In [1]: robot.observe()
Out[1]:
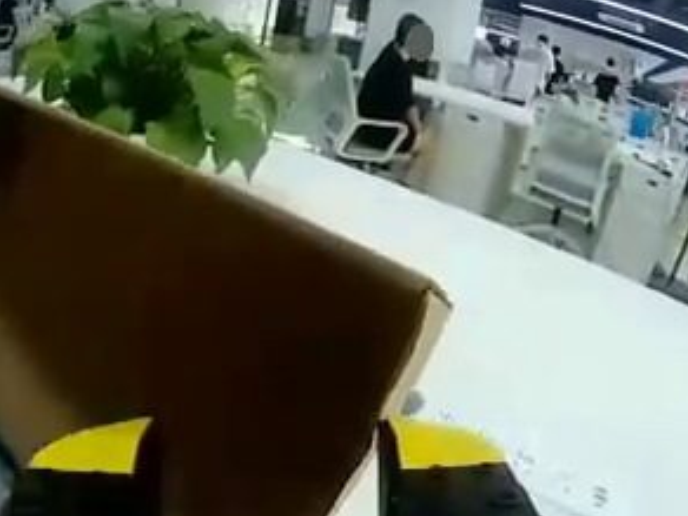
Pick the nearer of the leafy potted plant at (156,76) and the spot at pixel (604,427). spot at pixel (604,427)
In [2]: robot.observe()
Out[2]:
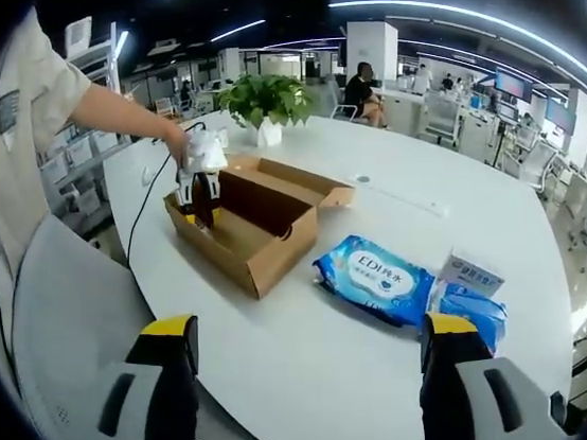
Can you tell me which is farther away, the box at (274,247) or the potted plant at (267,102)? potted plant
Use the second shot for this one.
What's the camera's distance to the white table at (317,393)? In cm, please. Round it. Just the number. 21
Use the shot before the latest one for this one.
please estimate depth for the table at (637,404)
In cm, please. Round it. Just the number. 50
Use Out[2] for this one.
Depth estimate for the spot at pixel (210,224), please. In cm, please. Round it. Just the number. 45
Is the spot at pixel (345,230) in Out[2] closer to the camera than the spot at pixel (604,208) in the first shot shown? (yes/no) yes
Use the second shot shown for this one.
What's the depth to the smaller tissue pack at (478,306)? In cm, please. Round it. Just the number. 21
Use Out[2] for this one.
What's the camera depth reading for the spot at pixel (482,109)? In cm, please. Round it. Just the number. 315
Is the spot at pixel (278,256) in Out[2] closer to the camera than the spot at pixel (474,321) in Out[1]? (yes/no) yes
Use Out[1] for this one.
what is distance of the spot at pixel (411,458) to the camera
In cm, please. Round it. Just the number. 10
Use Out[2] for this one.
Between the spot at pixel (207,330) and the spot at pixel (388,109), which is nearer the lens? spot at pixel (207,330)
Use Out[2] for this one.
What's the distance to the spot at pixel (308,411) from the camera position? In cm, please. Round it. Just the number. 19
